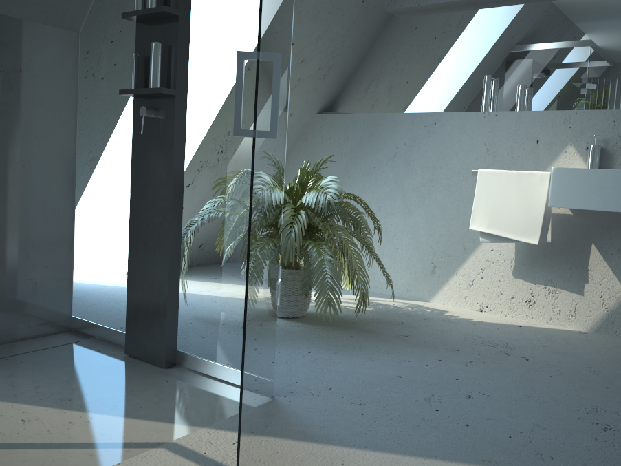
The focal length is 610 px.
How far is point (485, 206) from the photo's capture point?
3533 mm

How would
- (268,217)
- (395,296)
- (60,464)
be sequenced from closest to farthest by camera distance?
(268,217) → (60,464) → (395,296)

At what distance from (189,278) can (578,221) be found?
225cm

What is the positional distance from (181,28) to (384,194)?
2.18 meters

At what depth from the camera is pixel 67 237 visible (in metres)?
2.80

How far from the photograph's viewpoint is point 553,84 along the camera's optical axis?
3591mm

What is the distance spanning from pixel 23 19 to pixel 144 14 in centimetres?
63

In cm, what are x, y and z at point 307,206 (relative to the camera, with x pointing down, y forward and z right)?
(-15, 330, -2)

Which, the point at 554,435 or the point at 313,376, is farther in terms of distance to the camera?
the point at 313,376

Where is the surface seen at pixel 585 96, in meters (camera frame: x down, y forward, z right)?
(-0.78, 3.50, 1.57)

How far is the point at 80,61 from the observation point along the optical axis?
8.96 feet

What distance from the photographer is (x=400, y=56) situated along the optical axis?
13.6ft

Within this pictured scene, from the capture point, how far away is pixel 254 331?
4.23 ft

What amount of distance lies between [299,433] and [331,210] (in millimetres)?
1782

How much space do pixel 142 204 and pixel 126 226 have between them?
0.22 m

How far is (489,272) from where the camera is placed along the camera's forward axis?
3.75 metres

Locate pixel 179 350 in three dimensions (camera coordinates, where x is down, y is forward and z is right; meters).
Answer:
(0.46, 2.42, -0.52)

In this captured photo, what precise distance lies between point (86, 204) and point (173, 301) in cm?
72

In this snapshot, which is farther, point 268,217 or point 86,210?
point 86,210

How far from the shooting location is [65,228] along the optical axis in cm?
279

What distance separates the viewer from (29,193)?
2625 mm

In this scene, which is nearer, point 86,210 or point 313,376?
point 313,376

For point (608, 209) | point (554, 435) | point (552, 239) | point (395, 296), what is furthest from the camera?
point (395, 296)
